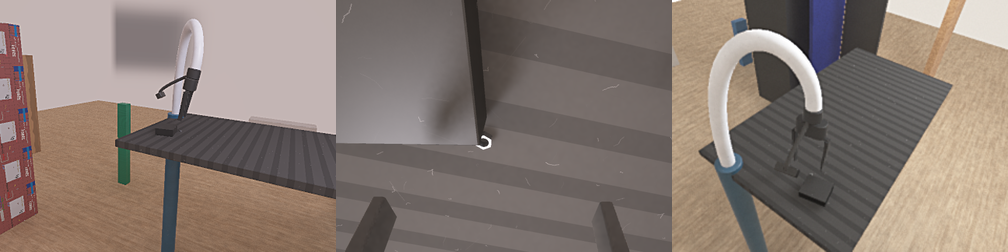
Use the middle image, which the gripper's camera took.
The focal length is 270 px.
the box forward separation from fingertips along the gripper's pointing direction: 3.8 centimetres.
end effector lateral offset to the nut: 0.8 centimetres to the left.
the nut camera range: 17.0 centimetres.
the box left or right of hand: Left.
